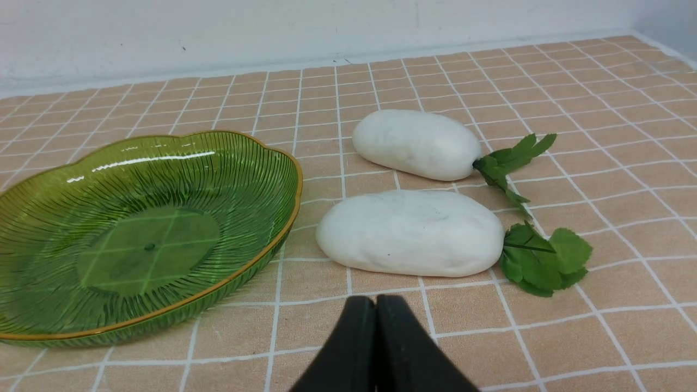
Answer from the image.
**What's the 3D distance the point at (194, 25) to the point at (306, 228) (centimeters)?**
44.3 cm

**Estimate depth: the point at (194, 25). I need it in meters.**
0.692 m

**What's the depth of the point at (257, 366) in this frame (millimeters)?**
290 mm

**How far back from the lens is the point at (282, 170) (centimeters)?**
40.5 cm

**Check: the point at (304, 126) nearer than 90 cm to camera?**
Yes

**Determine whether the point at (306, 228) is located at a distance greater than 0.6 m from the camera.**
No

